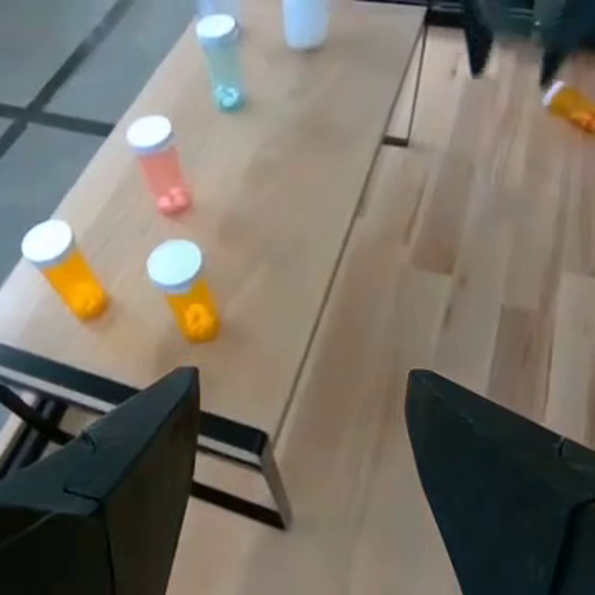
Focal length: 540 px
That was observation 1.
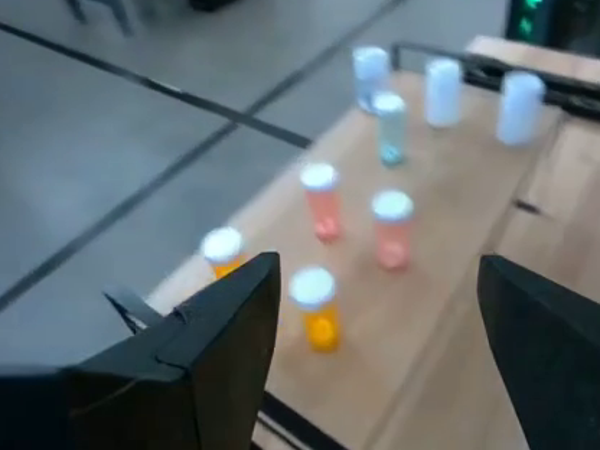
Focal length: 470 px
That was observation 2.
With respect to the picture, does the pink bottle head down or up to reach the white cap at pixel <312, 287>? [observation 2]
down
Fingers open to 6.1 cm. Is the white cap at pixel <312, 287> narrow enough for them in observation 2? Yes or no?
Yes
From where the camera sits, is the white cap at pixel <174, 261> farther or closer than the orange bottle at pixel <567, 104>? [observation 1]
closer
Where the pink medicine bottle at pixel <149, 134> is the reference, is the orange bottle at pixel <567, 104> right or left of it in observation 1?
right
